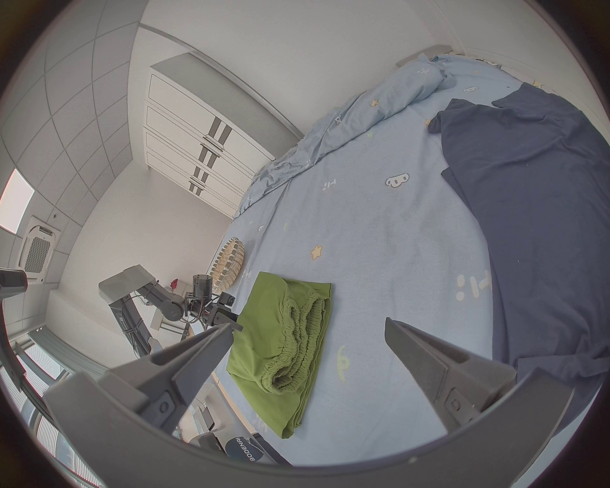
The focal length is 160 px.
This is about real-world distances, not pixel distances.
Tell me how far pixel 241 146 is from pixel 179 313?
1.47 meters

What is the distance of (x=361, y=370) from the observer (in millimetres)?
185

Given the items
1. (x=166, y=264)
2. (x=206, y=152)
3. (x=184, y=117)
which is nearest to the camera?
(x=184, y=117)

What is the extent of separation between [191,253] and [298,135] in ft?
9.14

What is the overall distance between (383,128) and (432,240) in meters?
0.44

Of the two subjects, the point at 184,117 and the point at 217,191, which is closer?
the point at 184,117

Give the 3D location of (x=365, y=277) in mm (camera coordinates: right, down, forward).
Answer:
(100, 54, 258)

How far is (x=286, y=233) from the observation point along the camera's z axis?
21.20 inches

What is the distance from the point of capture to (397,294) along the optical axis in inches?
8.17

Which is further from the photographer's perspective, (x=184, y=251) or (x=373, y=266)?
(x=184, y=251)

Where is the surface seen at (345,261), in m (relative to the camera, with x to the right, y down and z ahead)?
(0.078, 0.033, 0.306)

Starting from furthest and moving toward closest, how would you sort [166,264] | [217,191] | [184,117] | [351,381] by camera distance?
[166,264] > [217,191] > [184,117] > [351,381]

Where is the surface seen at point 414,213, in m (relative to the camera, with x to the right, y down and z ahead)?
(0.185, -0.052, 0.244)

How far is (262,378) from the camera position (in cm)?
21.4

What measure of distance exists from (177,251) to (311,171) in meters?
3.18

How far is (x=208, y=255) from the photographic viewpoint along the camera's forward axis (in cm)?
294.8

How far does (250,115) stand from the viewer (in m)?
1.24

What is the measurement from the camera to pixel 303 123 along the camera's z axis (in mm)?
1477

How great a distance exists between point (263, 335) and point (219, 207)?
2585mm

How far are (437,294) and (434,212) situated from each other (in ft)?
0.43

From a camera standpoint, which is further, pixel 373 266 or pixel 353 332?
pixel 373 266

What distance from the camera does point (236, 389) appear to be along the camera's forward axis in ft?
1.05

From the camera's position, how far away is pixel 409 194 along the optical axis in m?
0.27
